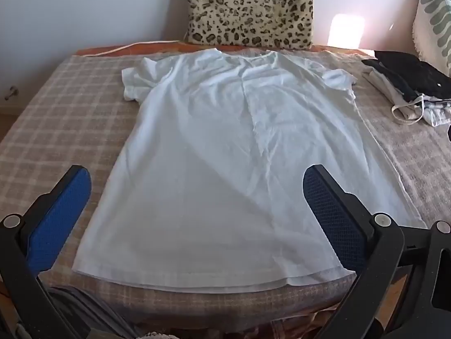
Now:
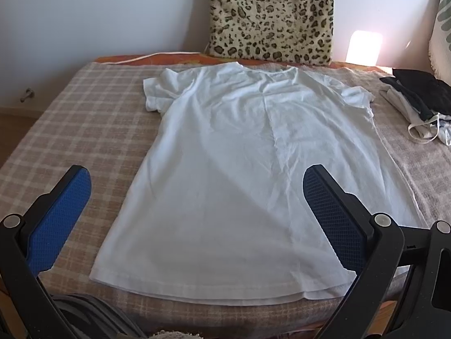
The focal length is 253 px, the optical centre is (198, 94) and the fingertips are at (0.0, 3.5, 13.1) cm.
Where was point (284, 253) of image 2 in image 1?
[267, 238]
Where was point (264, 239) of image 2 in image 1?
[245, 225]
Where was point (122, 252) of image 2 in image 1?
[104, 243]
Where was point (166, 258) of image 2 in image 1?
[147, 247]
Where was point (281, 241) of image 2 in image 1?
[263, 226]
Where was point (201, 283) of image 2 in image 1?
[183, 271]
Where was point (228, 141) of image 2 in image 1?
[207, 127]
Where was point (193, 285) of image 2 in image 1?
[174, 273]
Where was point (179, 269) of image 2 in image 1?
[160, 257]
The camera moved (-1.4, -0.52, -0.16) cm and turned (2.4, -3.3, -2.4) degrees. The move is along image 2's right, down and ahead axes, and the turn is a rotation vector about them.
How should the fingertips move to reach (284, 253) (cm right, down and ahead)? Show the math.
Match in image 1: (267, 238)
Lens distortion: too large to triangulate
Depth by eye ≈ 21.5 cm
Right of the camera ≈ 9.0 cm
Down from the camera ≈ 16.6 cm
From the fingertips = (right, down, depth) − fingertips = (9.0, 16.6, 21.5) − (0.0, 3.5, 13.1) = (9.0, 13.1, 8.4) cm
Is that point where the fingertips would close? no
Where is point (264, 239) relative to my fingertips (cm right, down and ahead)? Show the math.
Match in image 1: (245, 225)
Lens distortion: too large to triangulate
Depth by eye ≈ 23.4 cm
Right of the camera ≈ 7.1 cm
Down from the camera ≈ 15.7 cm
From the fingertips = (right, down, depth) − fingertips = (7.1, 15.7, 23.4) − (0.0, 3.5, 13.1) = (7.1, 12.2, 10.3) cm
Is that point where the fingertips would close? no
